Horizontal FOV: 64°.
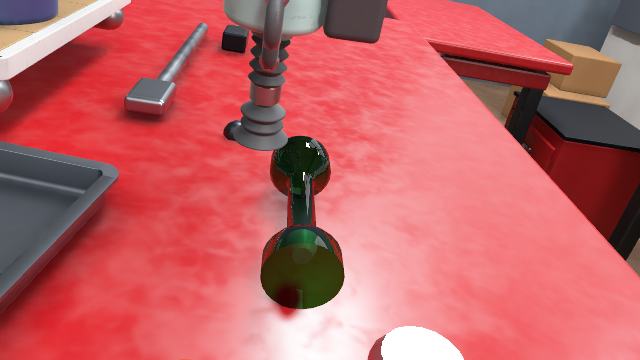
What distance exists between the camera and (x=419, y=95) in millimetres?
1052

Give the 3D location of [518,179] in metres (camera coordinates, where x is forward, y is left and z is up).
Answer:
(0.769, -0.297, 0.001)

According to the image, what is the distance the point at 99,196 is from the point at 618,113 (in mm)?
4232

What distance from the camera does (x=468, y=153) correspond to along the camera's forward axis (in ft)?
2.701

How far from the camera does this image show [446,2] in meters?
3.103

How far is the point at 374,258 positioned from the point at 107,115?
1.398 ft

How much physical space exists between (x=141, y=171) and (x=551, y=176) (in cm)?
199.9

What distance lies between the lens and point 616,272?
1.927 ft

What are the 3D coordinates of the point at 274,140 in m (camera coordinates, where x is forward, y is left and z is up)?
(0.227, 0.020, 0.017)

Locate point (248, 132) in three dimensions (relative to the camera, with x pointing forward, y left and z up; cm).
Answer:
(22.6, 3.2, 2.1)

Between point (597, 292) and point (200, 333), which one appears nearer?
point (200, 333)

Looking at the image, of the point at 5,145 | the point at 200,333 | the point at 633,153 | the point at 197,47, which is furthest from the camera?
the point at 633,153

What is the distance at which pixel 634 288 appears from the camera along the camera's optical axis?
565 mm

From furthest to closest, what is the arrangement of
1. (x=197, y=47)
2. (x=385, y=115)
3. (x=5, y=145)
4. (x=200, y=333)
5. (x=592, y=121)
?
(x=592, y=121)
(x=197, y=47)
(x=385, y=115)
(x=5, y=145)
(x=200, y=333)

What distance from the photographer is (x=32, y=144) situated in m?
0.601

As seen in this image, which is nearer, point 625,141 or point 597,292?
point 597,292

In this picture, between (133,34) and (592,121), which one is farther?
(592,121)

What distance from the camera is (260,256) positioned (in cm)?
49.5

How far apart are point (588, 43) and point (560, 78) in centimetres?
142.7

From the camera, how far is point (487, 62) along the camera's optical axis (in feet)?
7.081

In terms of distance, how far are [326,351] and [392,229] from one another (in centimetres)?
20.8

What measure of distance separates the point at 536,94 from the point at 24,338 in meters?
2.216

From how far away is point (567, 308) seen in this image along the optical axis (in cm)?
51.1
